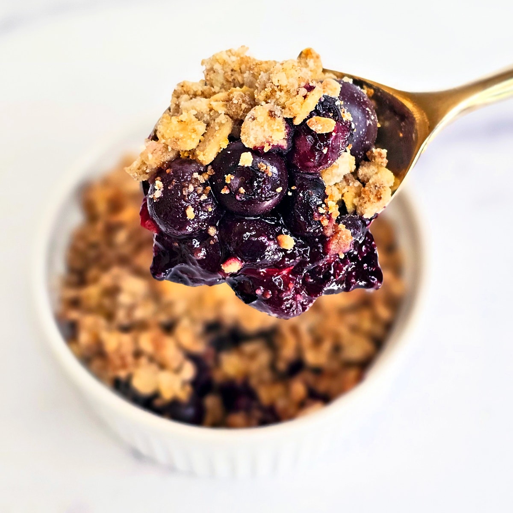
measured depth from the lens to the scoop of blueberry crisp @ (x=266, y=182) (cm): 16.5
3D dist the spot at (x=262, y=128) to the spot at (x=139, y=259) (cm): 9.0
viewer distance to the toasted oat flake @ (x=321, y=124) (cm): 16.5
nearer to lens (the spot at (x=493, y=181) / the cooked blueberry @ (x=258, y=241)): cooked blueberry @ (x=258, y=241)
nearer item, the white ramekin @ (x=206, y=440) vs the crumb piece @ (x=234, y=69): crumb piece
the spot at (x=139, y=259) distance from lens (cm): 24.5
